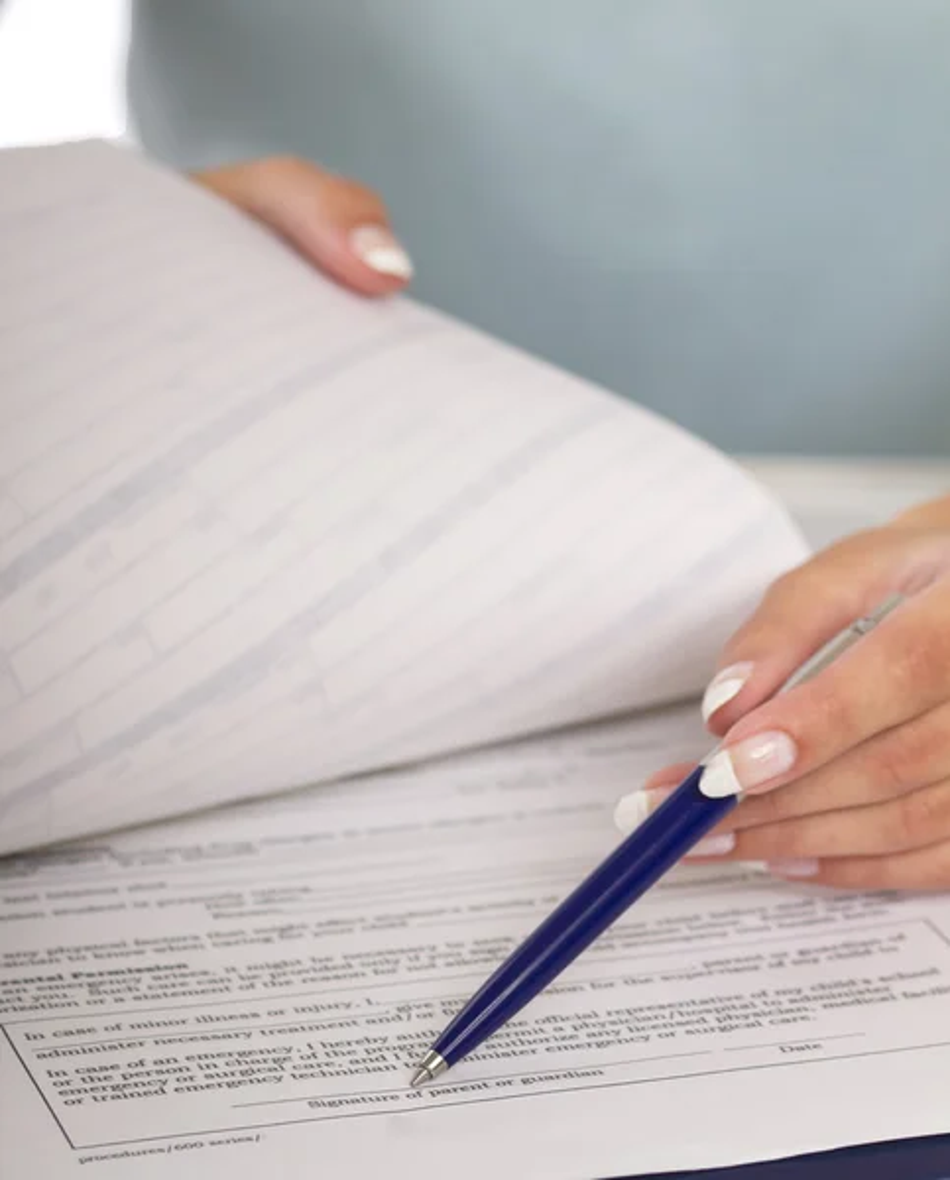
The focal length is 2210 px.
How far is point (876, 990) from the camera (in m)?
0.381
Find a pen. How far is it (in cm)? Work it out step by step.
Position in the image: (608, 889)
Edge pixels: (419, 1082), (895, 594)
Apparent size = √((895 - 419)² + (1082 - 594)²) = 682 px
Physical size ≈ 11.5 cm
Depth = focal length × physical size / apparent size = 2210 × 11.5 / 682 = 37.3 cm
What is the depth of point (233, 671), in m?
0.423
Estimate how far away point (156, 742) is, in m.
0.416
